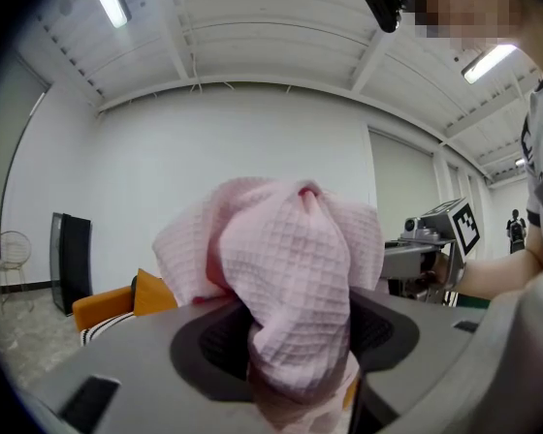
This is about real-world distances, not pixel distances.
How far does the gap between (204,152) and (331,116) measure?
1.38 metres

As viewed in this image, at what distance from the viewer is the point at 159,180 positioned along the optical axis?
1.23 m

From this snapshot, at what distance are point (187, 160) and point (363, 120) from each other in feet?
6.47

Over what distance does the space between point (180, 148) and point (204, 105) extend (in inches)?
24.31

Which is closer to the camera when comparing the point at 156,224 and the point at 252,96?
the point at 156,224

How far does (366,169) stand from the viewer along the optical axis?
4.077 feet

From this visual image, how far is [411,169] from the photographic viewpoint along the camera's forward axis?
145.1 cm

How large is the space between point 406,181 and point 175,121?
2891mm

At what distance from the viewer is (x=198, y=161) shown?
126.3cm

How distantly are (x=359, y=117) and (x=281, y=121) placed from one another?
961 millimetres

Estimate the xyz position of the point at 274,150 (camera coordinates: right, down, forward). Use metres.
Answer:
(0.024, -0.607, 1.271)

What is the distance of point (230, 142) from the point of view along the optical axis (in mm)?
1291

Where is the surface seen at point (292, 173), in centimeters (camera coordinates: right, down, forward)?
(17.7, -37.5, 122.9)

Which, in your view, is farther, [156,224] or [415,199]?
[415,199]

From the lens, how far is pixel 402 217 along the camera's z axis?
4.364ft

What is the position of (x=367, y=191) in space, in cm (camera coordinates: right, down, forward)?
(90.4, -24.8, 120.0)

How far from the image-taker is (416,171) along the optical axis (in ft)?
4.75

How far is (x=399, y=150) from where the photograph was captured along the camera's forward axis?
149.5cm

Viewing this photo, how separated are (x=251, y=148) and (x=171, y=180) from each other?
2.650 feet

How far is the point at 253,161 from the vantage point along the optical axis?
49.29 inches
